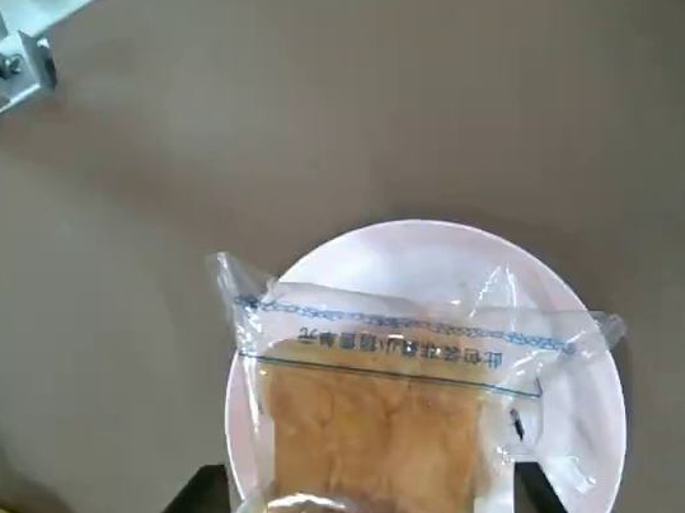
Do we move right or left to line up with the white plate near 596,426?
Right.
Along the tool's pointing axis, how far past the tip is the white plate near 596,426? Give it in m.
Around 0.054 m.
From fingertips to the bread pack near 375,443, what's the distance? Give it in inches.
Around 0.9 in.
